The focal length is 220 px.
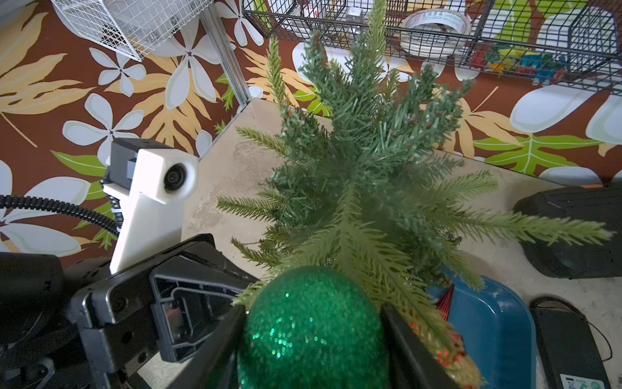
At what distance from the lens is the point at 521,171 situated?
0.512 m

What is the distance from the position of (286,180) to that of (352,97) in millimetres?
69

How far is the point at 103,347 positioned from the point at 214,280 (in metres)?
0.064

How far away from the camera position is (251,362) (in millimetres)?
70

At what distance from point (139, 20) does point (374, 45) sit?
0.380 m

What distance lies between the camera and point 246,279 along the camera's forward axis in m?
0.150

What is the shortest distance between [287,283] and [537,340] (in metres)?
0.490

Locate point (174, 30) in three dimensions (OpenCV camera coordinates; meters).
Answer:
(-0.243, -0.272, 0.390)

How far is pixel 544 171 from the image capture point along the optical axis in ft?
1.590

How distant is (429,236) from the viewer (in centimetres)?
12.8

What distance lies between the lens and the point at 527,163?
19.26 inches

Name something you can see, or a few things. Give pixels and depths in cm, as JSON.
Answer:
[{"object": "green glitter ball", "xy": [313, 339], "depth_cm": 6.8}]

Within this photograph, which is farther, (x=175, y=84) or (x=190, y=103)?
(x=190, y=103)

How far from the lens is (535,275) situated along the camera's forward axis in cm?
39.8

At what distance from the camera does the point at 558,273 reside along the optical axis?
0.365 m

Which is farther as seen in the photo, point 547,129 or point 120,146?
point 547,129

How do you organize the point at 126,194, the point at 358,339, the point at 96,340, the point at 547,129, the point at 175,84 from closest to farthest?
the point at 358,339, the point at 96,340, the point at 126,194, the point at 547,129, the point at 175,84

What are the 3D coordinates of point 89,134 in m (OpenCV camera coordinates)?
(-0.462, -0.117, 0.456)
